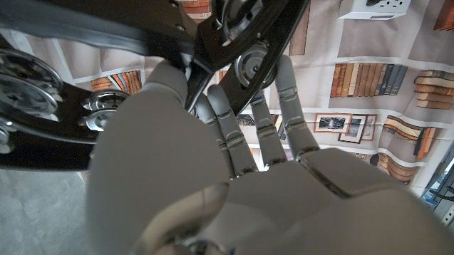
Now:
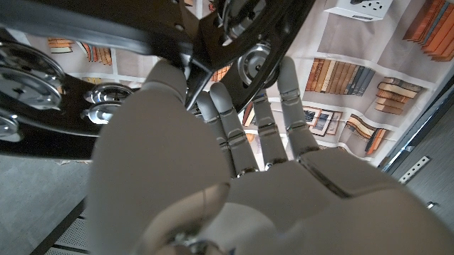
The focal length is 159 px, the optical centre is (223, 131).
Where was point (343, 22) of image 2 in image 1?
[361, 25]
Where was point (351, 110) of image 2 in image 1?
[386, 111]
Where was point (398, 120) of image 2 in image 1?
[449, 116]
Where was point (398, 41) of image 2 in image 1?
[429, 32]
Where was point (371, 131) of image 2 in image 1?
[417, 131]
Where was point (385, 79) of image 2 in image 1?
[422, 73]
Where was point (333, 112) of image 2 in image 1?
[365, 116]
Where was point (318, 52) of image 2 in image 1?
[338, 57]
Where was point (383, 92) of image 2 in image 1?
[422, 87]
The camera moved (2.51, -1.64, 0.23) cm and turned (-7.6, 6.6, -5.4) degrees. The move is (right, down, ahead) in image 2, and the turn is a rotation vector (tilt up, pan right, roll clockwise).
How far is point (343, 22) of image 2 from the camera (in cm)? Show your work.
Match in image 1: (361, 25)
Lens distortion: small, but non-square pixels can throw off triangulation
Depth ≈ 49.7 cm
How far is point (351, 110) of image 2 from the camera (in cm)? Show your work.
Match in image 1: (386, 111)
Lens distortion: small
Without the rotation = (386, 111) rotated by (7.6, -6.6, 5.4) degrees = (357, 106)
Disparity in x = 357 - 351 = 6 px, too small to triangulate
Depth ≈ 61.5 cm
